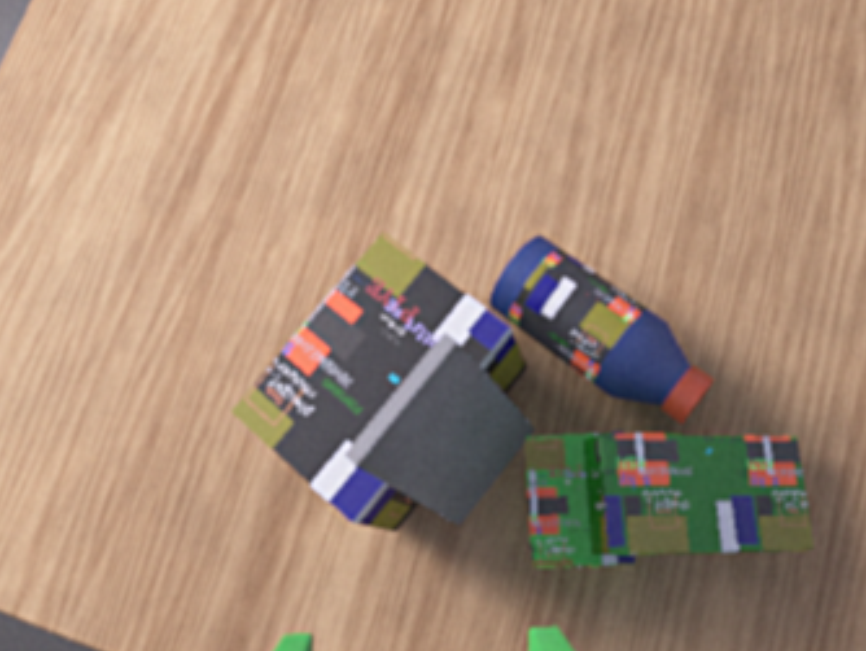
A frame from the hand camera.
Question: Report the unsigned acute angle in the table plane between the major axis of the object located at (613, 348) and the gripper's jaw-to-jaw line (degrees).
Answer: 41 deg

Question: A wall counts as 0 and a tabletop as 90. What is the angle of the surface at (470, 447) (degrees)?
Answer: 11 deg

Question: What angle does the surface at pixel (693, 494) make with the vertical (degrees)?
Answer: 64 deg

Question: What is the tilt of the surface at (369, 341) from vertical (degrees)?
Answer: 90 deg

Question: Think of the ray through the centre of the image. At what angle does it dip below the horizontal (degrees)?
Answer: 71 deg

